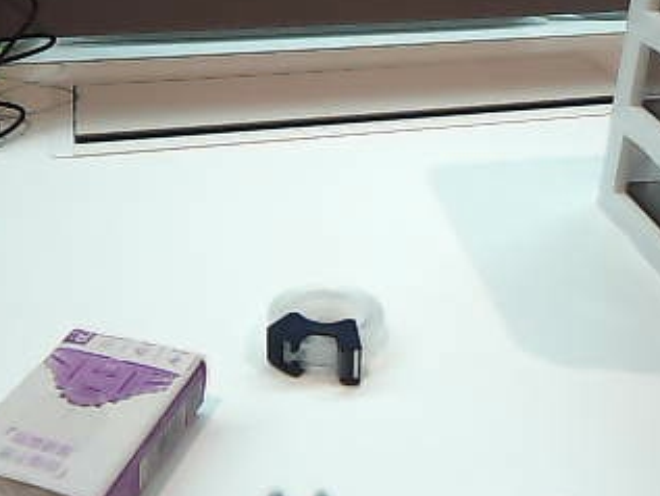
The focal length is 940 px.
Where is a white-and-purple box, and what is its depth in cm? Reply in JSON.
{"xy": [55, 465], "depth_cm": 28.8}
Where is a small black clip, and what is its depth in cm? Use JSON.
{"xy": [286, 334], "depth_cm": 37.0}
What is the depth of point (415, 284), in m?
0.43
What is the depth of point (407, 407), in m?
0.36
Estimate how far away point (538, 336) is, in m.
0.40
